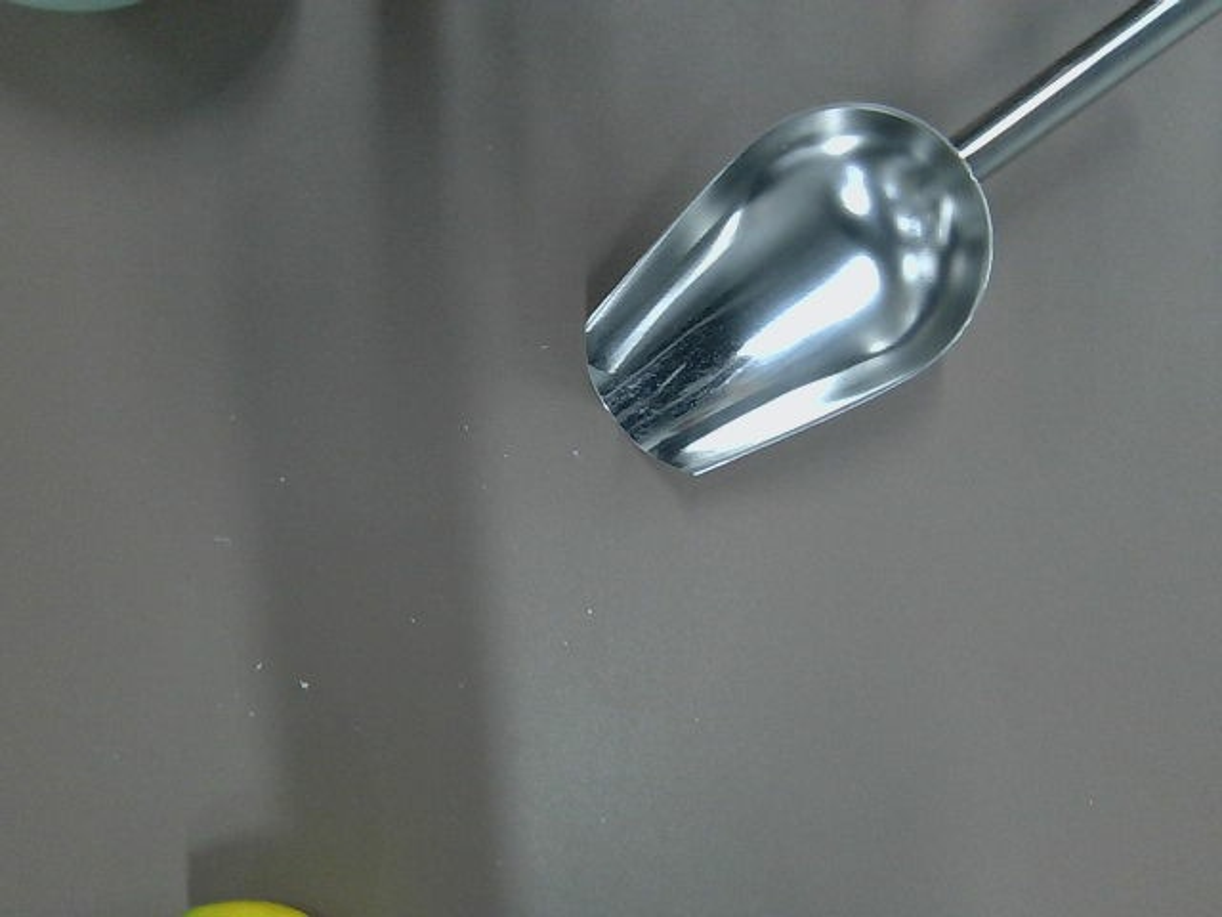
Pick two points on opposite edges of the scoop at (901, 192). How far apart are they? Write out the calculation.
Real span ≈ 8.0 cm
Edges: (825, 107), (986, 286)
Span in the image = √((986 − 825)² + (286 − 107)²) = 241 px
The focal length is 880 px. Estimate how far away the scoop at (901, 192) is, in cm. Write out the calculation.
Depth = focal length × real span ÷ span in the image = 880 × 8.0 ÷ 241 = 29.2 cm
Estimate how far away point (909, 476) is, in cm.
34.3
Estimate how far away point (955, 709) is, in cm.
35.2
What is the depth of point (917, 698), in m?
0.35
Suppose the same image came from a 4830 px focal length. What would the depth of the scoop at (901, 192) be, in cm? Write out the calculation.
Depth = focal length × real span ÷ span in the image = 4830 × 8.0 ÷ 241 = 160.3 cm
